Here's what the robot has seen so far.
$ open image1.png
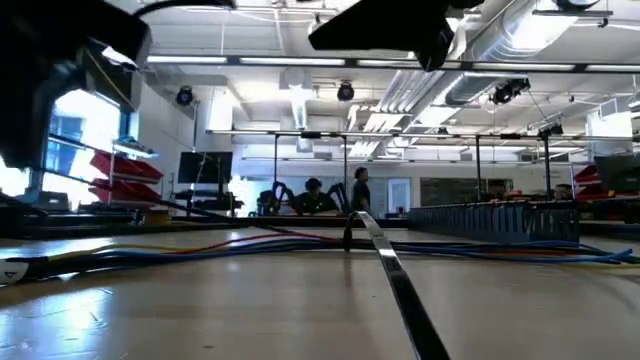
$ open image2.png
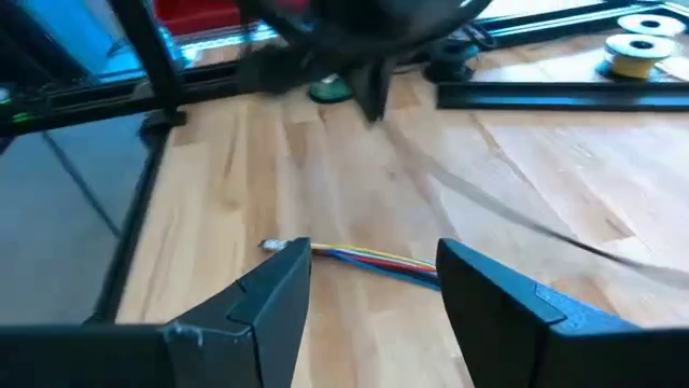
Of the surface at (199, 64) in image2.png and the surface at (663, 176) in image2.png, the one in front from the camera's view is the surface at (663, 176) in image2.png.
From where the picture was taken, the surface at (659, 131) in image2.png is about 35 cm away.
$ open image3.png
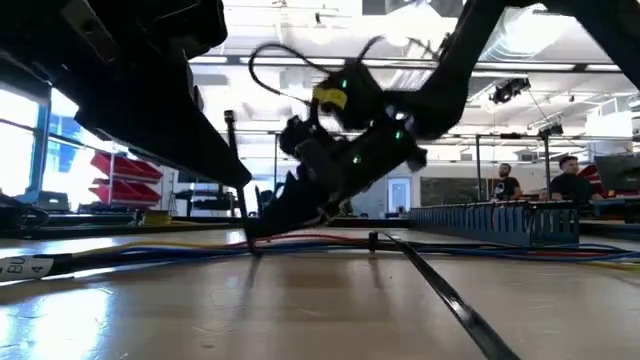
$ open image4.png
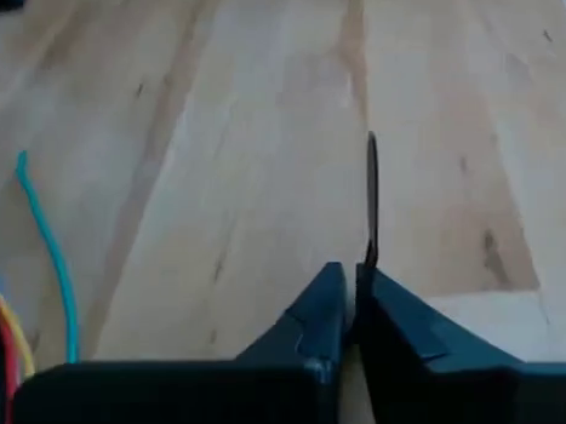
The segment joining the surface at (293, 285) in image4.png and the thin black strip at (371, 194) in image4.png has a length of 4 cm.
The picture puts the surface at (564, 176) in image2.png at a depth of 32 cm.
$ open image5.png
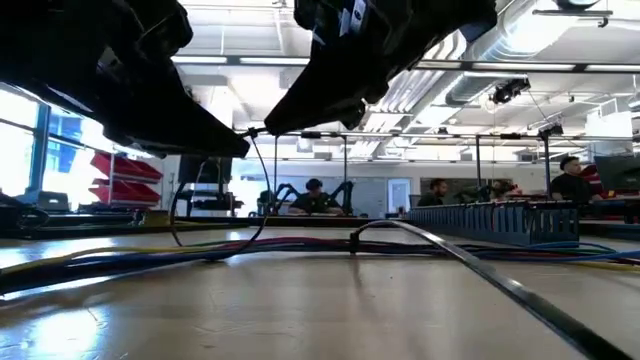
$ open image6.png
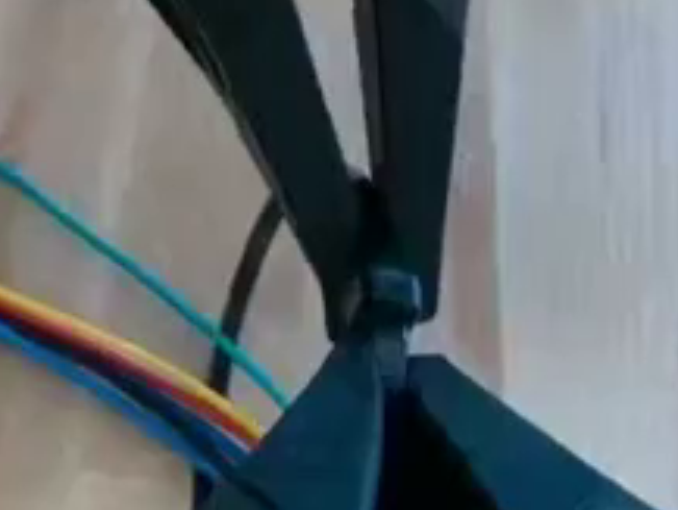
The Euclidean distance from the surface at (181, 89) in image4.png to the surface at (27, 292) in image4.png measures 11 cm.
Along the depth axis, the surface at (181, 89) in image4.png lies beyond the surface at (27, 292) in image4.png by 5 cm.
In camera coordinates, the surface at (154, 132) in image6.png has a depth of 25 cm.
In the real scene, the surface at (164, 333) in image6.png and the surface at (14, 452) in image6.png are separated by 4 cm, point to point.
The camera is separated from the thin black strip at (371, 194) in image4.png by 13 cm.
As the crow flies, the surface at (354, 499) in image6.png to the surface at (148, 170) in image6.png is 18 cm.
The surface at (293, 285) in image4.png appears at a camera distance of 12 cm.
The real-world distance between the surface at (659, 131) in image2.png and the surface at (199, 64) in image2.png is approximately 60 cm.
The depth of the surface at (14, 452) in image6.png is 21 cm.
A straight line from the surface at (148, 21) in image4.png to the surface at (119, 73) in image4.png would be 6 cm long.
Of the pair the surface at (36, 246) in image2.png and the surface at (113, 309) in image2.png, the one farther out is the surface at (36, 246) in image2.png.
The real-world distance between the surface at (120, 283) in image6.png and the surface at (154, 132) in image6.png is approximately 4 cm.
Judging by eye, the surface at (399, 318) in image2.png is 24 cm from the camera.
